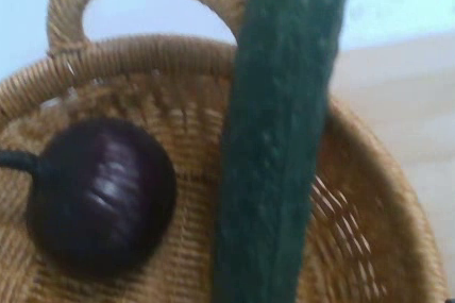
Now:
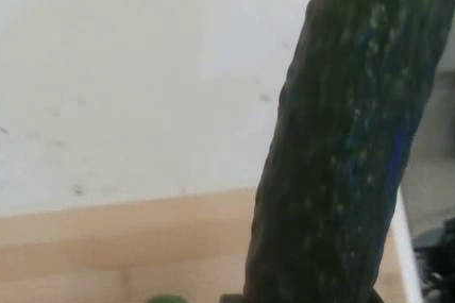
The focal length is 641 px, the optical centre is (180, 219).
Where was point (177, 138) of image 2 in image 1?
out of view
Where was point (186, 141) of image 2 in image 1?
out of view
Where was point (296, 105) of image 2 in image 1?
moved
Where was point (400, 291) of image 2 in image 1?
out of view
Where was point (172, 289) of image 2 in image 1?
out of view
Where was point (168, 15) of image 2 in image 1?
out of view
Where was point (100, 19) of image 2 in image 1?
out of view
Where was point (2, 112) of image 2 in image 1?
out of view
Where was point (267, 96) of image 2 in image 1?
out of view
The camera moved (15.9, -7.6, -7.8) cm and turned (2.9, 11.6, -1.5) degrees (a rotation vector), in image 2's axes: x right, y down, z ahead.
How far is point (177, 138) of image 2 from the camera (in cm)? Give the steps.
Same point in image 1: out of view, so can't triangulate
Depth ≈ 46.2 cm
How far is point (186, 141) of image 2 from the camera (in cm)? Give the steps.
Same point in image 1: out of view, so can't triangulate
Depth ≈ 46.1 cm
